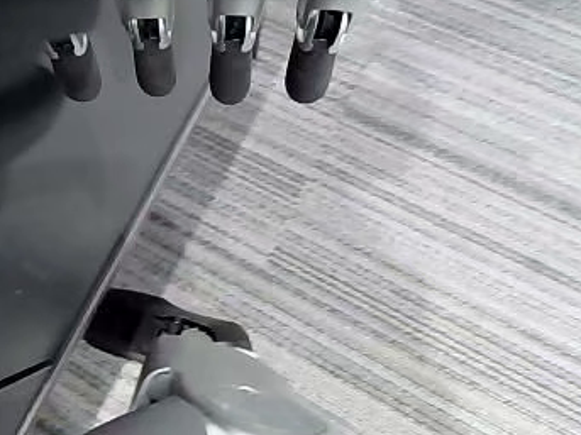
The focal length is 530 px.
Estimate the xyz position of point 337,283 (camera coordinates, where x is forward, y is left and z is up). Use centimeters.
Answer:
(59.1, -4.7, -6.9)

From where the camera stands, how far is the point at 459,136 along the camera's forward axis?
2.025 ft

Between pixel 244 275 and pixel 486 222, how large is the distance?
0.834 ft

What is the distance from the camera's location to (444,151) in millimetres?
614

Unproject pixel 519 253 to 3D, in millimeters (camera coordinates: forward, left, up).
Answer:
(593, -223, -33)

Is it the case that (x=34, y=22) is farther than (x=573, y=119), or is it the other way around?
(x=573, y=119)

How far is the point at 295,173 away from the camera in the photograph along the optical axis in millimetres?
609

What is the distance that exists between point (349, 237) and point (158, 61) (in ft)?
1.489

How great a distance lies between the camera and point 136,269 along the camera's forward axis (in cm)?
58.5

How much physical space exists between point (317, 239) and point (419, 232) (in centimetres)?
10.4

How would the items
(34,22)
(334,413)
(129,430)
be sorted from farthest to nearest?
(334,413), (129,430), (34,22)

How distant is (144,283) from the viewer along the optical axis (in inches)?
22.99

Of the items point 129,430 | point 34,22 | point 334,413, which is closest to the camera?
point 34,22

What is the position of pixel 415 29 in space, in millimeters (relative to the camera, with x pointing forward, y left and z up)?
(641, -142, 218)

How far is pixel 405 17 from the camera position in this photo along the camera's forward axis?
644 millimetres

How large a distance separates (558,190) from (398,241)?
0.541 feet

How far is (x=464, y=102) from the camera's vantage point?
625 millimetres

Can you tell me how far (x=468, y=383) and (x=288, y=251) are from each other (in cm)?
21.0

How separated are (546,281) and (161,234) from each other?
39.2cm

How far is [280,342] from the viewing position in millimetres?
581

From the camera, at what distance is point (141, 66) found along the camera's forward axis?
0.545 feet

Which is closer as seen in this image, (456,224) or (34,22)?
(34,22)
